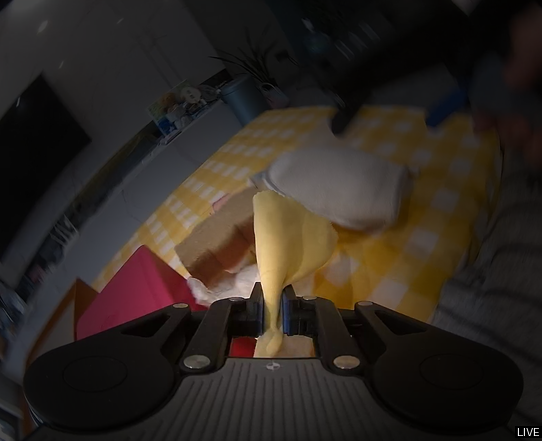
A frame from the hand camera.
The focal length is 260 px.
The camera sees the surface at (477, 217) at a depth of 178 millimetres.
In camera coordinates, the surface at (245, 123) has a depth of 1668 millimetres.
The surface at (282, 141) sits 441 millimetres from the camera.
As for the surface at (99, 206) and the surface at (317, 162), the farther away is the surface at (99, 206).
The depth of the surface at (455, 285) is 148 millimetres.
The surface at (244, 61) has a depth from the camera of 1816 millimetres.
